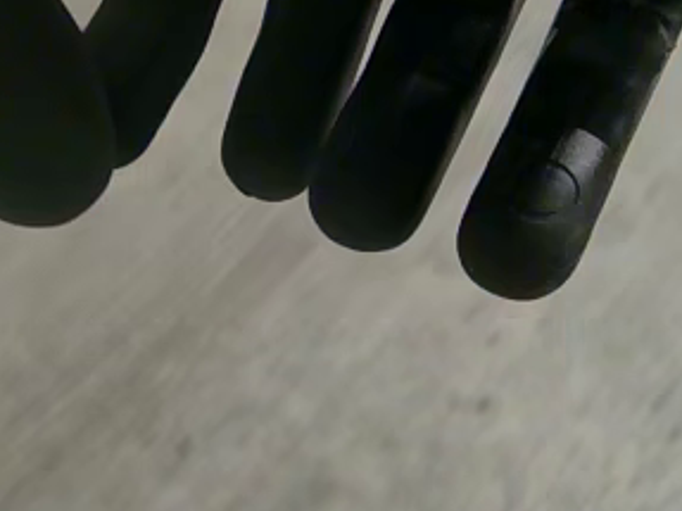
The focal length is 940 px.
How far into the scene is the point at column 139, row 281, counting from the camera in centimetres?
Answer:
About 60.1 cm
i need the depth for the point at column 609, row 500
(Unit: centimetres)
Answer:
About 56.7 cm
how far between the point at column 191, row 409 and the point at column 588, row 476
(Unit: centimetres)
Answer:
About 24.1 cm
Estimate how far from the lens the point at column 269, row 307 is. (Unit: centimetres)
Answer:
About 60.0 cm
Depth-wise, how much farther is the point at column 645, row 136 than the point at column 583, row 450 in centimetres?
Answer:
About 8.9 cm
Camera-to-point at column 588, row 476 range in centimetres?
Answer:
About 57.2 cm
